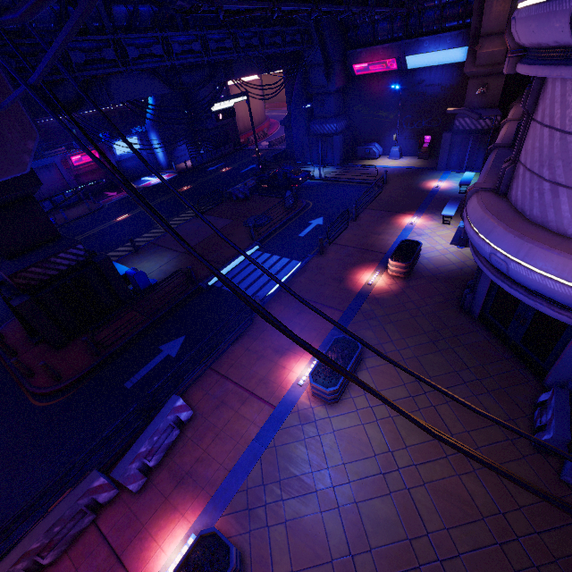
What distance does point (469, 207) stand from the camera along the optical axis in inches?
345

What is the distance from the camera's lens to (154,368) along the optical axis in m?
11.6

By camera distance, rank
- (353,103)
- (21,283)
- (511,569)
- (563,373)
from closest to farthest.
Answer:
(511,569)
(563,373)
(21,283)
(353,103)

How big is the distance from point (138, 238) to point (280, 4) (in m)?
18.3

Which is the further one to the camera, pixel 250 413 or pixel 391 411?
pixel 250 413

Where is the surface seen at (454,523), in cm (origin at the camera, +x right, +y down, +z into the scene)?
(380, 536, 646)

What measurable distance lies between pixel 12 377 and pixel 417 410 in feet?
53.1

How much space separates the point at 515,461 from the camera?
7.20 meters

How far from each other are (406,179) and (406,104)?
7992 millimetres

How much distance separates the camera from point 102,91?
15.5 m

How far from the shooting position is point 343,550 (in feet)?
20.9

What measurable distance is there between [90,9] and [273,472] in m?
9.09

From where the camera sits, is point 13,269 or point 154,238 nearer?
point 13,269

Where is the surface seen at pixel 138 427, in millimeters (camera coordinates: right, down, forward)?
(-4667, 4469, 9023)

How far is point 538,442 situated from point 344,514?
6814 mm

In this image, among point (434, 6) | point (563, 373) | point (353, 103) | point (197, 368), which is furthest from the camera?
point (353, 103)

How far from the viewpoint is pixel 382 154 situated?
95.5 ft

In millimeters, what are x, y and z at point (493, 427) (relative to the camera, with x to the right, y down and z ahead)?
(5727, 3904, 7883)

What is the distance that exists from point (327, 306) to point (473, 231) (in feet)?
20.4

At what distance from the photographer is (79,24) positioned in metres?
1.37

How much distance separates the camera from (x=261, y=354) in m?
11.1

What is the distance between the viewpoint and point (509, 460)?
7230mm

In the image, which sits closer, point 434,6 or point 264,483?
point 264,483
